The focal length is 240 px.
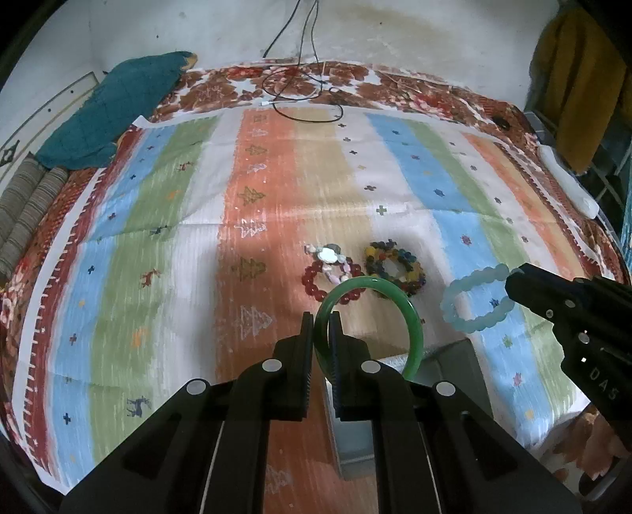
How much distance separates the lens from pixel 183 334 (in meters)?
0.227

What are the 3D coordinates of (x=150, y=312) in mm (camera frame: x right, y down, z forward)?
(-204, 62, 235)

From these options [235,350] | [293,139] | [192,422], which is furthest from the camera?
[293,139]

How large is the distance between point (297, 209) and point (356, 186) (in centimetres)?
11.3

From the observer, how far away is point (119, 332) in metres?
0.214

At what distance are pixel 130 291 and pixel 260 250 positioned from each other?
19.0cm

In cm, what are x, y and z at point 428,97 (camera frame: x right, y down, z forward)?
(41.2, -62.2, 70.4)

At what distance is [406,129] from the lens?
21.97 inches

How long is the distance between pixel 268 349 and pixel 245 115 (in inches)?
21.73

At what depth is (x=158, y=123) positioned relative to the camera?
0.503 m

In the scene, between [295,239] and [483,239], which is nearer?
[295,239]

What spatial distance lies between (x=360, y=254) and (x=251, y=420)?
0.918ft

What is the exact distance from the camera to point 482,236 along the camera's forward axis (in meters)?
0.360

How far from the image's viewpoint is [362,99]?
642 mm

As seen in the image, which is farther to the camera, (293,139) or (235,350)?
(293,139)

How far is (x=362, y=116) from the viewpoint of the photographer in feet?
1.858

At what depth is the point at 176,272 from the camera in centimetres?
26.9

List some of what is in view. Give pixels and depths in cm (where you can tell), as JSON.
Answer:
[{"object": "multicoloured bead bracelet", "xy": [395, 265]}, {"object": "teal pillow", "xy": [115, 111]}, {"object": "striped cloth", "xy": [257, 198], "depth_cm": 35.4}, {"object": "green jade bangle", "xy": [399, 303]}, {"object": "red bead bracelet", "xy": [310, 276]}, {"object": "grey open box", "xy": [454, 356], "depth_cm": 20.1}]
